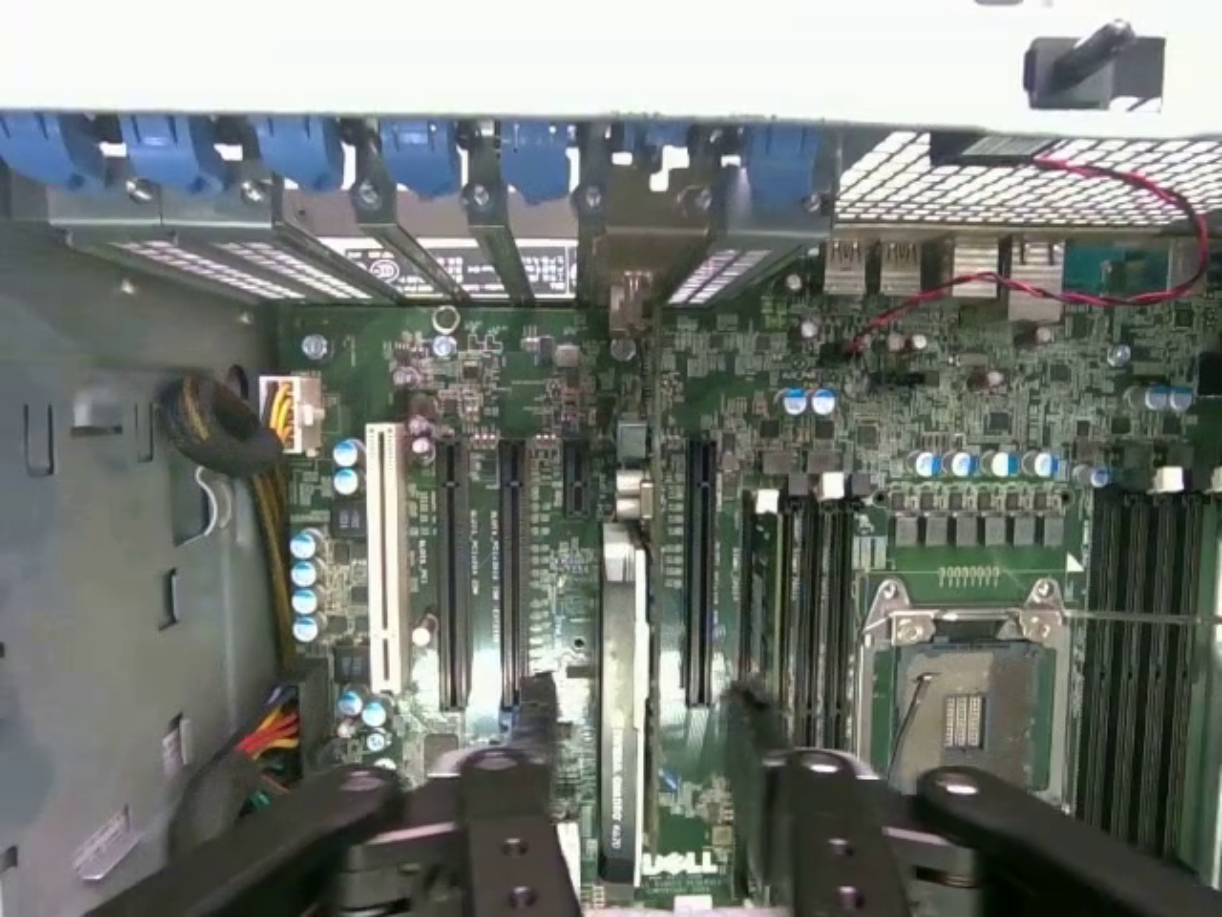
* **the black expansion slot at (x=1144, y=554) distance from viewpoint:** 10.2 inches
